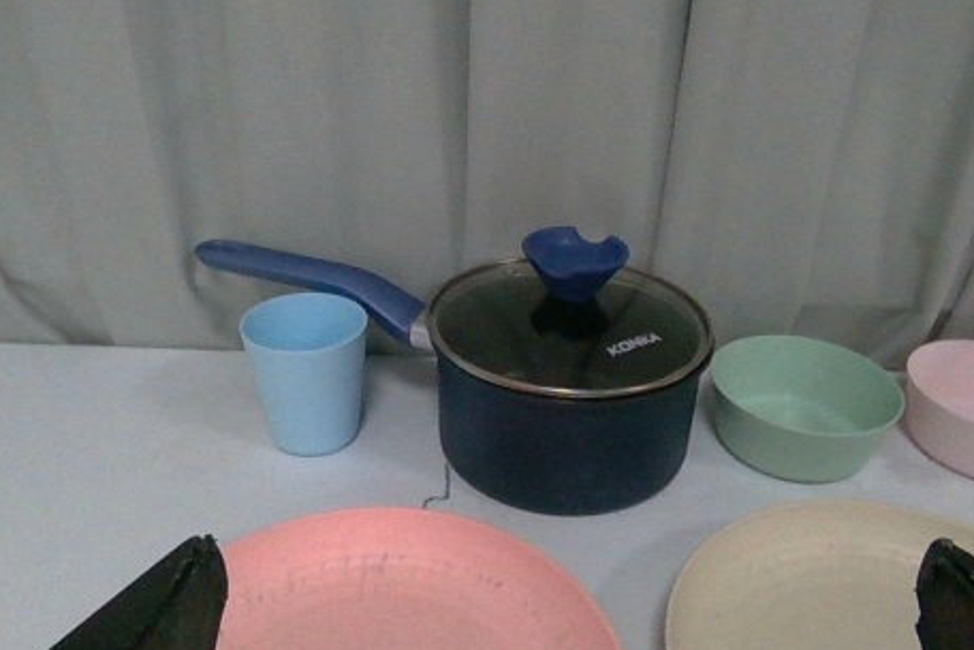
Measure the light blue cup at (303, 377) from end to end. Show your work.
True size ≈ 10.3 cm
Edges: (303, 293), (303, 454)
Size in pixels = 454 - 293 = 161 px
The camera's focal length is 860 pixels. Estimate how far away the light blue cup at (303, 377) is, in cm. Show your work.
Depth = focal length · true size / size in pixels = 860 · 10.3 / 161 = 55.0 cm
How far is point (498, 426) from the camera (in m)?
0.477
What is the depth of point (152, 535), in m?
0.484
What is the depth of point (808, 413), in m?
0.591
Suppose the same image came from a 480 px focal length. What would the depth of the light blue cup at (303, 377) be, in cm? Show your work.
Depth = focal length · true size / size in pixels = 480 · 10.3 / 161 = 30.7 cm
